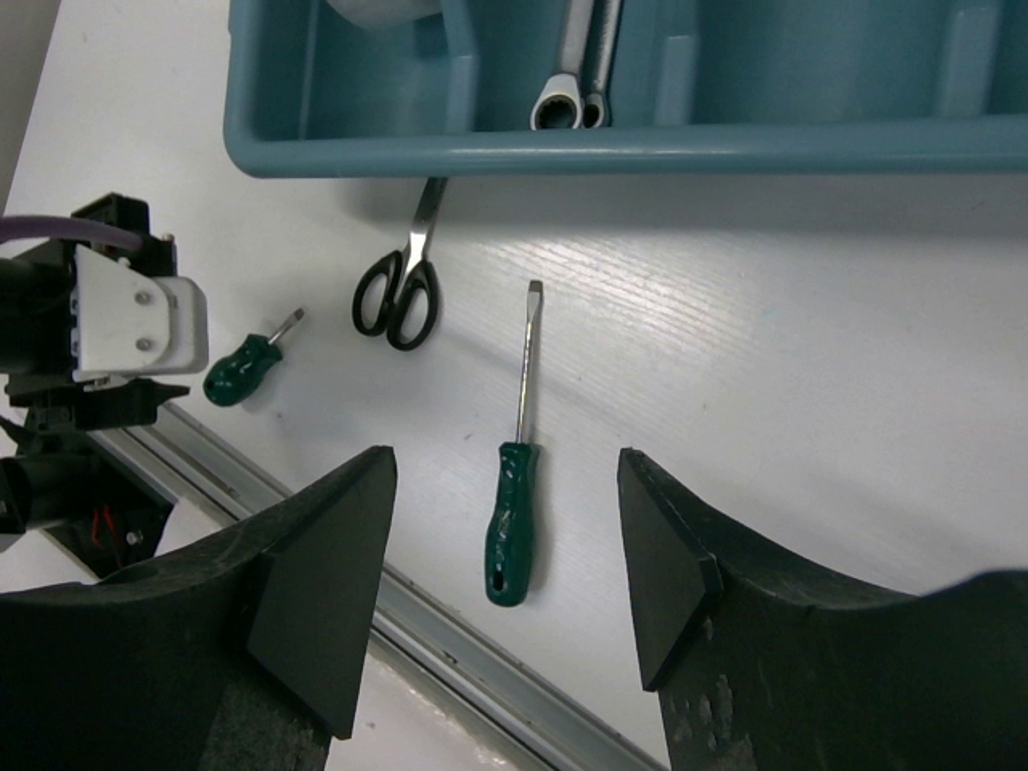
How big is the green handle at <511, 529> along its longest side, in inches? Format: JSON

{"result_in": 3.7}

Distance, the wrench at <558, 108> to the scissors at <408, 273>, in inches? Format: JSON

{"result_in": 5.5}

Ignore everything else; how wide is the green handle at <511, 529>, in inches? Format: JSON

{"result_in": 1.0}

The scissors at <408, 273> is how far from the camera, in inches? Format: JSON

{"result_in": 16.5}

